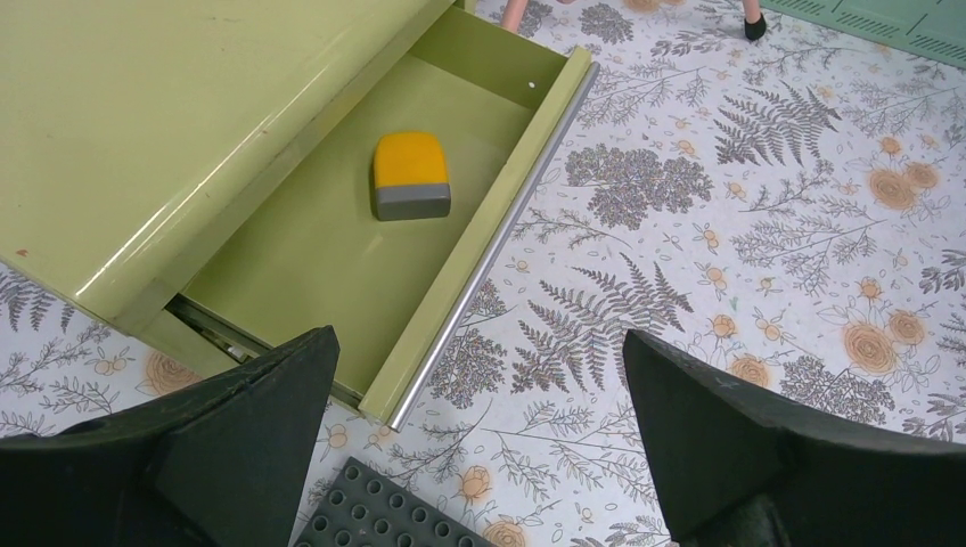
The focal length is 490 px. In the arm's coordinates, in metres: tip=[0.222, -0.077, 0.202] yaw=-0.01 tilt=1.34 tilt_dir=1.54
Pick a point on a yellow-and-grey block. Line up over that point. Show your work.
Yellow-and-grey block: at (410, 176)
Spot straight below the gripper: (457, 438)
Error right in the picture ≈ -0.035 m
Error up in the picture ≈ 0.131 m
Picture right, in the arm's axes = (cos(yaw), sin(yaw)) = (cos(-0.01), sin(-0.01)) = (1.000, -0.010)
Picture up, in the arm's axes = (-sin(yaw), cos(yaw)) = (0.010, 1.000)
Move = error right × picture right + error up × picture up = -0.035 × (1.000, -0.010) + 0.131 × (0.010, 1.000) = (-0.034, 0.131) m
New position = tip + move = (0.222, -0.077) + (-0.034, 0.131) = (0.188, 0.054) m
Length of the move = √((-0.034)² + 0.131²) = 0.135 m
Lined up to begin with (within 0.02 m)? 0.135 ≥ 0.02, so no
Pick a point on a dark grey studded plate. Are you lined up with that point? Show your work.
Dark grey studded plate: at (370, 515)
Spot straight below the gripper: (457, 438)
Error right in the picture ≈ -0.052 m
Error up in the picture ≈ -0.048 m
Picture right, in the arm's axes = (cos(yaw), sin(yaw)) = (cos(-0.01), sin(-0.01)) = (1.000, -0.010)
Picture up, in the arm's axes = (-sin(yaw), cos(yaw)) = (0.010, 1.000)
Move = error right × picture right + error up × picture up = -0.052 × (1.000, -0.010) + (-0.048) × (0.010, 1.000) = (-0.052, -0.047) m
New position = tip + move = (0.222, -0.077) + (-0.052, -0.047) = (0.170, -0.124) m
Length of the move = √((-0.052)² + (-0.047)²) = 0.070 m
Lined up (within 0.02 m)? 0.070 ≥ 0.02, so no
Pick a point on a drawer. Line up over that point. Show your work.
Drawer: at (317, 267)
Spot straight below the gripper: (457, 438)
Error right in the picture ≈ -0.084 m
Error up in the picture ≈ 0.078 m
Picture right, in the arm's axes = (cos(yaw), sin(yaw)) = (cos(-0.01), sin(-0.01)) = (1.000, -0.010)
Picture up, in the arm's axes = (-sin(yaw), cos(yaw)) = (0.010, 1.000)
Move = error right × picture right + error up × picture up = -0.084 × (1.000, -0.010) + 0.078 × (0.010, 1.000) = (-0.083, 0.079) m
New position = tip + move = (0.222, -0.077) + (-0.083, 0.079) = (0.139, 0.002) m
Length of the move = √((-0.083)² + 0.079²) = 0.115 m
Lined up to begin with (within 0.02 m)? 0.115 ≥ 0.02, so no
